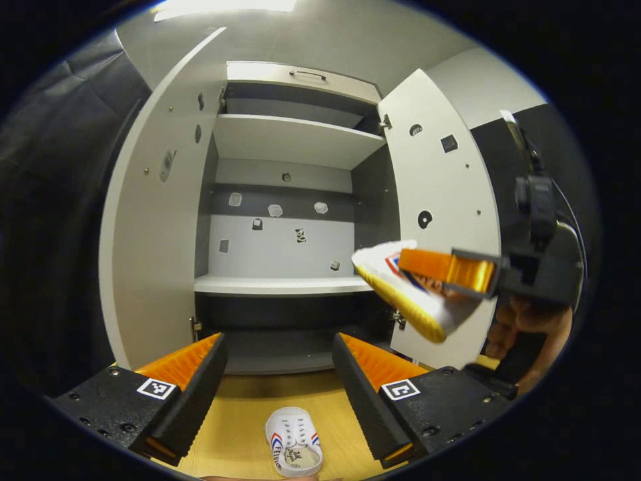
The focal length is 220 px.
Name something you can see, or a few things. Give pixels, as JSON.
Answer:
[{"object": "floor", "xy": [242, 428]}, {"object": "shoe", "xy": [412, 288]}]

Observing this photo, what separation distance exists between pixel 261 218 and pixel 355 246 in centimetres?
32.9

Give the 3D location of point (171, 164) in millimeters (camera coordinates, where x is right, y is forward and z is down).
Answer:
(-175, 195, -108)

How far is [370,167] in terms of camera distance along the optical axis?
633 millimetres

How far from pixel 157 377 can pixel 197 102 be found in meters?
0.40

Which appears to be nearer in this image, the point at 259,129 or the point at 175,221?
the point at 175,221

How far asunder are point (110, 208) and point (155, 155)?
88 mm

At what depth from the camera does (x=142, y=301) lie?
0.456 feet

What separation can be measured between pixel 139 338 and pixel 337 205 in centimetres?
68.7

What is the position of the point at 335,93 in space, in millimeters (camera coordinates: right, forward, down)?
(75, 516, -518)

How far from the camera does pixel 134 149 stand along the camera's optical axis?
0.357 ft

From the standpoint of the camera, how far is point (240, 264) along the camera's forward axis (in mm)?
614

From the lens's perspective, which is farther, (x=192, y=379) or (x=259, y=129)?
(x=259, y=129)

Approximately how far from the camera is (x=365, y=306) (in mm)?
598

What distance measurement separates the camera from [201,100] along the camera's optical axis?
0.808 feet

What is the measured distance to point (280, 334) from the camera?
20.18 inches

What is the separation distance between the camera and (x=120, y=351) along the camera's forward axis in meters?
0.09

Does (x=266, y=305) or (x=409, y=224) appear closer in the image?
(x=409, y=224)
